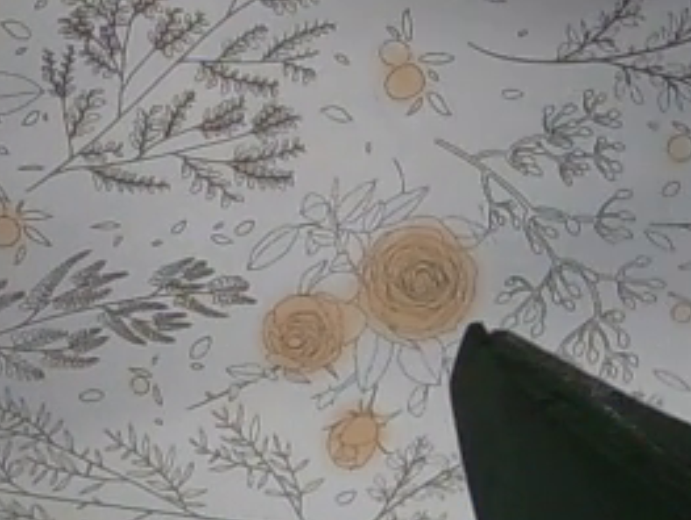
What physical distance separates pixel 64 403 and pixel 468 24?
0.181m

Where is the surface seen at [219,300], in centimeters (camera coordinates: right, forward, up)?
(-4.2, 33.8, -1.3)

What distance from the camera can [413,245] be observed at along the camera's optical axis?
1.138 feet

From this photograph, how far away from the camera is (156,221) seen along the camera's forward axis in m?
0.331

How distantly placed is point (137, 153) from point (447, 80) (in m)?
0.103

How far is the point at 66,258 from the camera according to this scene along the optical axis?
12.88 inches

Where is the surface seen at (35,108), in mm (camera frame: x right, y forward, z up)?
(-99, 320, 49)

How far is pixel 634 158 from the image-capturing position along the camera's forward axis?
1.169 feet

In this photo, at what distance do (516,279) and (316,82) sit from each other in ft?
0.304

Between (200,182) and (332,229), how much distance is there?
0.150 ft

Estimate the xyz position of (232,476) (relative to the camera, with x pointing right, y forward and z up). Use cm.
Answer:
(-3.8, 34.5, -7.2)

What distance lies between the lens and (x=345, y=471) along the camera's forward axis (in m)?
0.351

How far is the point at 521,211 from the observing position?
35.2cm

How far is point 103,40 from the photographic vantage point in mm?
321

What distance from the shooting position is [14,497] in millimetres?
333

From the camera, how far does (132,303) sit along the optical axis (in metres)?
0.333

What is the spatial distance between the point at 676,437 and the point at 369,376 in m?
0.247
